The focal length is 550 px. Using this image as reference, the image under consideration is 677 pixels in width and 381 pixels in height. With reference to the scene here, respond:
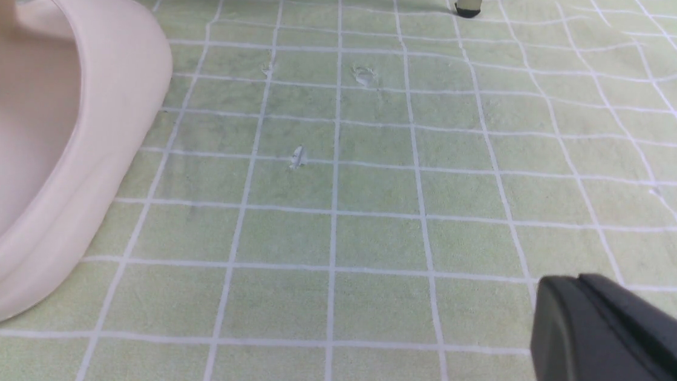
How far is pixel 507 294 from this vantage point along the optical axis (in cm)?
25.3

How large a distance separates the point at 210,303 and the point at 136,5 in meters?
0.198

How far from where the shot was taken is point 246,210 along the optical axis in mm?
283

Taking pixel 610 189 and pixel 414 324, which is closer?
pixel 414 324

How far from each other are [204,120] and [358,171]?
100 mm

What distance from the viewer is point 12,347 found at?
0.226 metres

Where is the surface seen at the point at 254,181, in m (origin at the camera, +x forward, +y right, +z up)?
(0.298, -0.045, 0.005)

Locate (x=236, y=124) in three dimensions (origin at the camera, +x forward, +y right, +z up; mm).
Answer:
(332, -61, 40)

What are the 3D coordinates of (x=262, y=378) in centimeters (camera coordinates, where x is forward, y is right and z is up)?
(22.0, -3.0, -7.5)

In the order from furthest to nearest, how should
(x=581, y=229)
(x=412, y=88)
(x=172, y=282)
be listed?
(x=412, y=88)
(x=581, y=229)
(x=172, y=282)

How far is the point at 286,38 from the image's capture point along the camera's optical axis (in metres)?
0.405

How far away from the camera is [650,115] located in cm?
35.9

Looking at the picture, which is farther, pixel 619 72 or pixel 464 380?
pixel 619 72

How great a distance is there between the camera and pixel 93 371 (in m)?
0.220

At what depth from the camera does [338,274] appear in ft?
0.843

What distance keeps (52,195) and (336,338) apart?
0.127m

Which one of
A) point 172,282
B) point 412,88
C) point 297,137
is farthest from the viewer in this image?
point 412,88

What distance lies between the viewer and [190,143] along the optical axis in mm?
318

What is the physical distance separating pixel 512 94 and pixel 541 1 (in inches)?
5.91

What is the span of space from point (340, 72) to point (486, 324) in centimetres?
20.5

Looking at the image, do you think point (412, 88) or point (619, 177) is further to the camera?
point (412, 88)

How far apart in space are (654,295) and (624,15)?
29.7cm

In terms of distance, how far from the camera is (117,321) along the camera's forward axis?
9.28 inches
